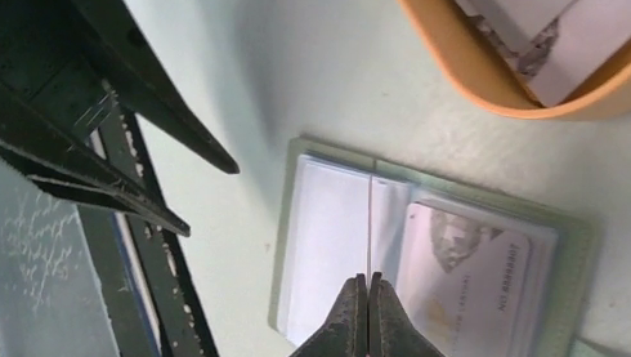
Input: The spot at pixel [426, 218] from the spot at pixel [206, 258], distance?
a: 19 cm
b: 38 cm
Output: a: 19 cm
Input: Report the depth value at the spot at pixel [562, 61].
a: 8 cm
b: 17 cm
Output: b: 17 cm
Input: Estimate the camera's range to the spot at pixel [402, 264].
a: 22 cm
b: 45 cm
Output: a: 22 cm
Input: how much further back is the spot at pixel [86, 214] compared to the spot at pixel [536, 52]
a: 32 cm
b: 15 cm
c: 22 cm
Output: a: 32 cm
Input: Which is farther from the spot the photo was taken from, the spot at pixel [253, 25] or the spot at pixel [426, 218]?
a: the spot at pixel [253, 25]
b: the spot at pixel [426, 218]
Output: a: the spot at pixel [253, 25]
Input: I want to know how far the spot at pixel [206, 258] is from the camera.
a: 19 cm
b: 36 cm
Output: b: 36 cm
